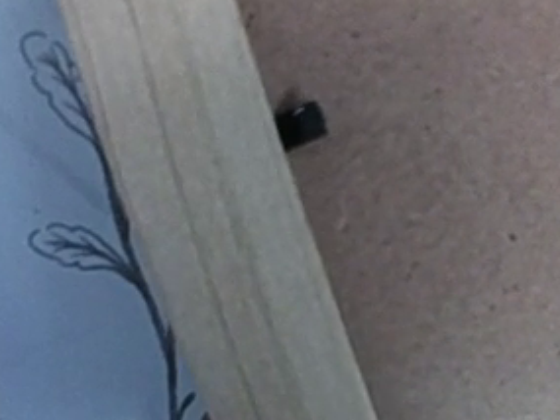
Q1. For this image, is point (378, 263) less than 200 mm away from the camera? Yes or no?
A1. Yes

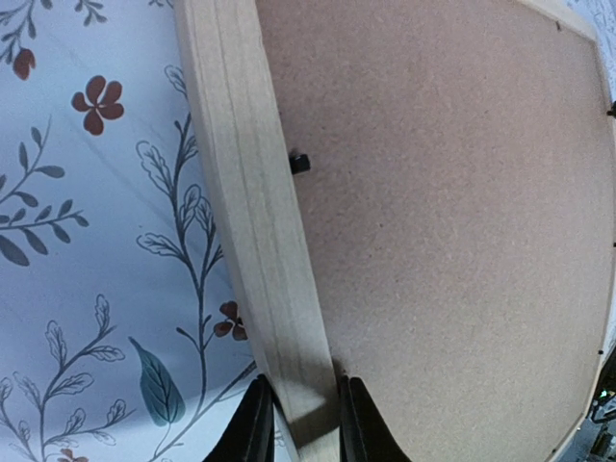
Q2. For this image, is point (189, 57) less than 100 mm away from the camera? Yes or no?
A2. Yes

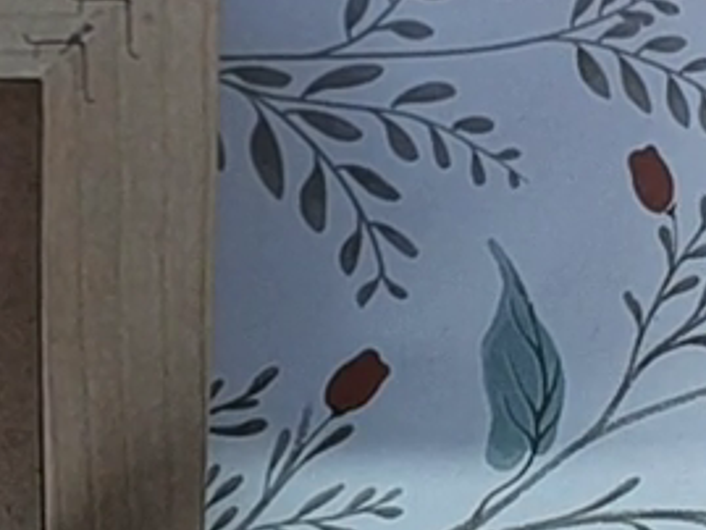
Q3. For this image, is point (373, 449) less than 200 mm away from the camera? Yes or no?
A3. Yes

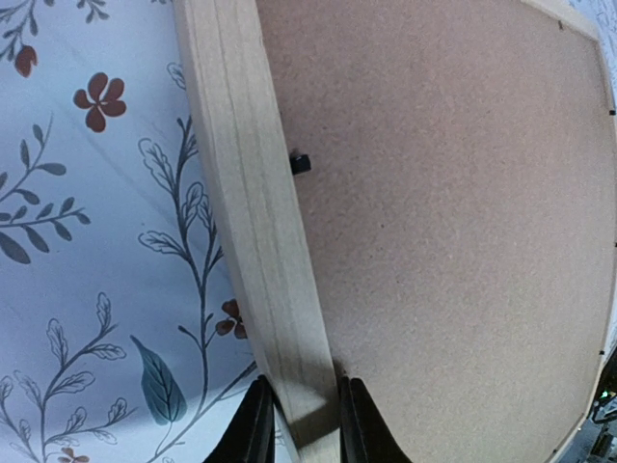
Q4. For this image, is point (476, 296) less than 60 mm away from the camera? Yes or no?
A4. No

